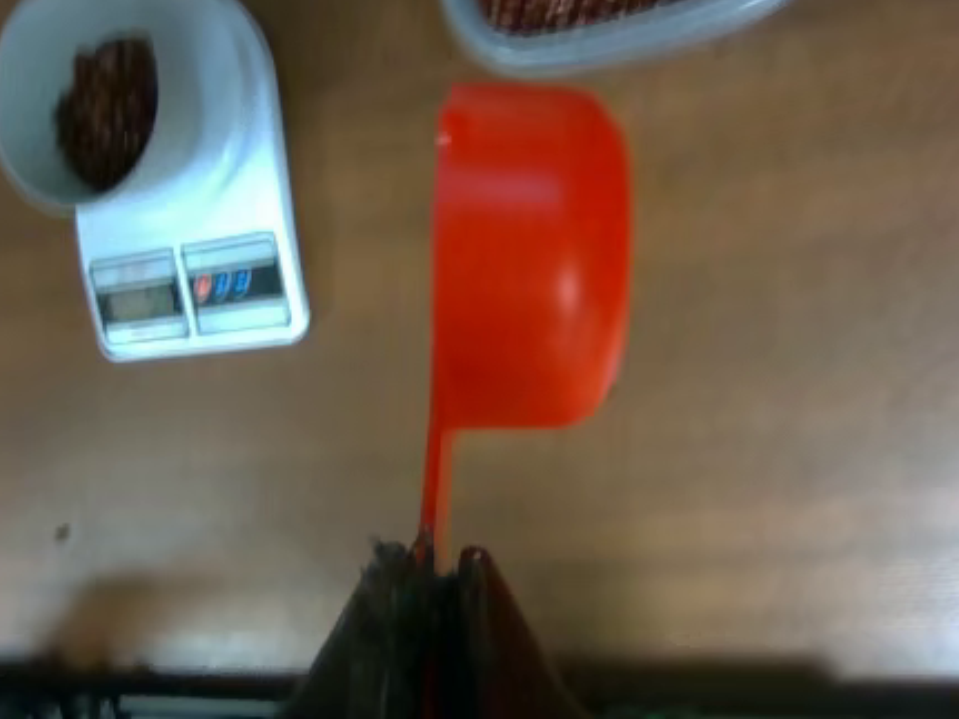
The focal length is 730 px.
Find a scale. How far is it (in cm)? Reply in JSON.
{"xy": [192, 274], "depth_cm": 44.0}
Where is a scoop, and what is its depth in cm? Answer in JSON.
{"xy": [532, 170], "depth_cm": 10.0}
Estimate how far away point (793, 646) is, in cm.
34.8
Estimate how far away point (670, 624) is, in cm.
36.9
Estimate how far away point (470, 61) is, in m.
0.394
